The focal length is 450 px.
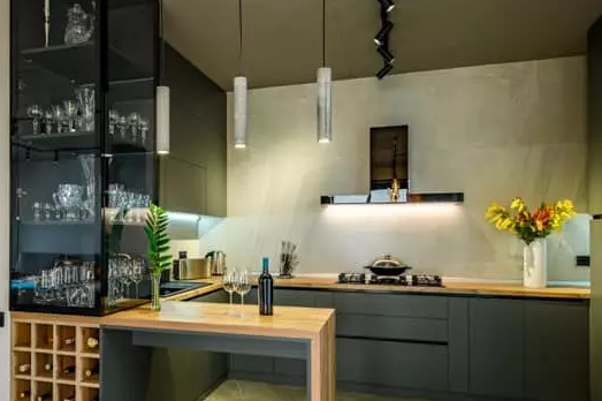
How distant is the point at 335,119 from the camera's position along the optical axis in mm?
4801

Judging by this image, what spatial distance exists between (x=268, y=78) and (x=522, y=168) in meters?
2.51

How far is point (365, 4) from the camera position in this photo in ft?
10.6

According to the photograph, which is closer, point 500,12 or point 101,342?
point 101,342

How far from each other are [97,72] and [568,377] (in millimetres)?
3946

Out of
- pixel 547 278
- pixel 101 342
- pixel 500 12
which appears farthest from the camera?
pixel 547 278

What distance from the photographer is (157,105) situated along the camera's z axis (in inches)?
100

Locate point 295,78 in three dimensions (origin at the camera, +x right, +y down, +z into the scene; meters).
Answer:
(-0.09, -1.20, 4.70)

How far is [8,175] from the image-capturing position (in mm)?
2402

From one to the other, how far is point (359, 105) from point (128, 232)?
2875 mm

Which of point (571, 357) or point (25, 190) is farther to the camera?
point (571, 357)

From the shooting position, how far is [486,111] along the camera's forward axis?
14.9 ft

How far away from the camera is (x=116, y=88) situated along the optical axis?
2604 mm

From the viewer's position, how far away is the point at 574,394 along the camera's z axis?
360cm

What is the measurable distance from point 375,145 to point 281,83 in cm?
117

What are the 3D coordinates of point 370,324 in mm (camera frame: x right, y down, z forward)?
(586, 1092, 3953)

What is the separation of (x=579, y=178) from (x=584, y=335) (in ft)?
4.70

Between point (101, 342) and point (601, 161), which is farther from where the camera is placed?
point (601, 161)

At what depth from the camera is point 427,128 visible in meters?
4.64

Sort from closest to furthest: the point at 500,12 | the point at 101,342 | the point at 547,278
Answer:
the point at 101,342
the point at 500,12
the point at 547,278

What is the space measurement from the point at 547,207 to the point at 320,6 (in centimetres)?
247

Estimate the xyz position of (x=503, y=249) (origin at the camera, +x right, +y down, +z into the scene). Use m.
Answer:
(1.83, 0.47, 4.39)

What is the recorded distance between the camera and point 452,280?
14.6 feet
